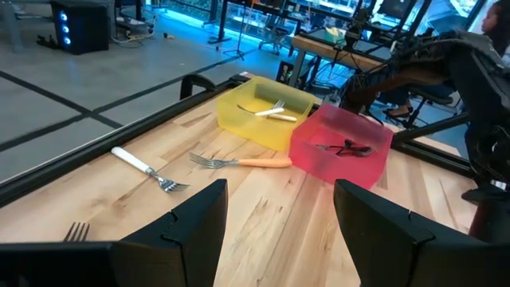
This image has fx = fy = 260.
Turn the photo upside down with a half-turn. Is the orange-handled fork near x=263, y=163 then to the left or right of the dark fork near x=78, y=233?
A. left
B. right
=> A.
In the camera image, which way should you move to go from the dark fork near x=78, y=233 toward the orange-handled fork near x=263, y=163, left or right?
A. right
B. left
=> A.
